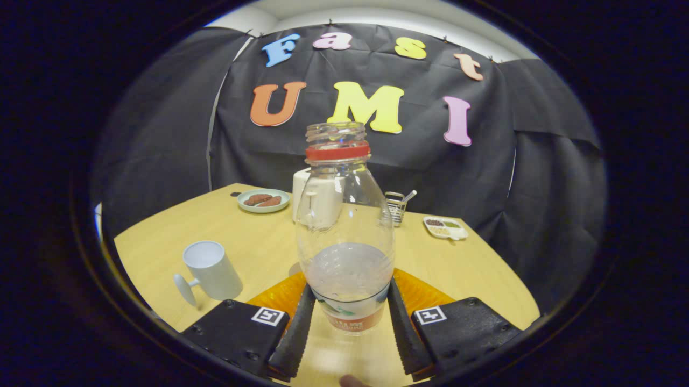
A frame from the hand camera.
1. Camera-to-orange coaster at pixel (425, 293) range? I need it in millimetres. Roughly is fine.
93 millimetres
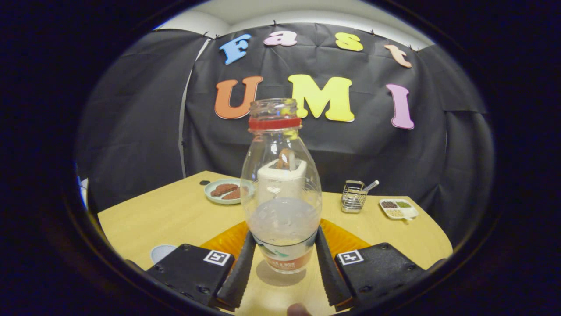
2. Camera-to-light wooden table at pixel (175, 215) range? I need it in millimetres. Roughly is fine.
346 millimetres
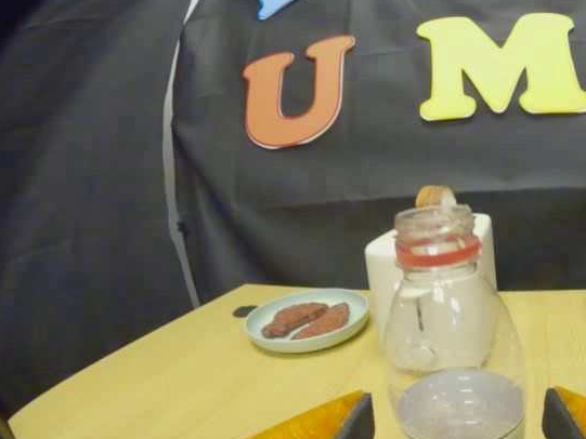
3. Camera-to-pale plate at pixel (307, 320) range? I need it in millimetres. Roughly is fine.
545 millimetres
